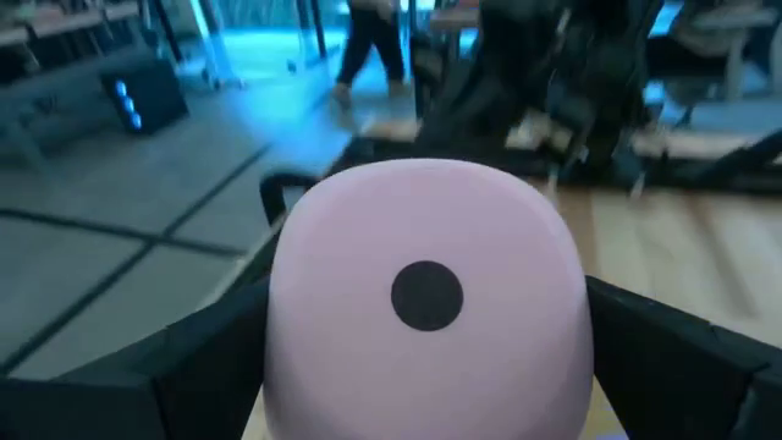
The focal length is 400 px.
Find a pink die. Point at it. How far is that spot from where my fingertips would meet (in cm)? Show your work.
Where the fingertips would meet: pixel (430, 293), depth ≈ 11.0 cm
Pink die: pixel (430, 334), depth ≈ 9.0 cm
Forward = object depth − fingertip depth = 9.0 − 11.0 = -2.0 cm
Right of the fingertips ≈ -0.2 cm
Down from the fingertips ≈ 0.6 cm
Total distance = √(forward² + right² + down²) = √((-2.0)² + (-0.2)² + 0.6²) = 2.1 cm
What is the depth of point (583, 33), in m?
0.359
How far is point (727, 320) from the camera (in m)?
0.356
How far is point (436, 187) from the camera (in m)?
0.101
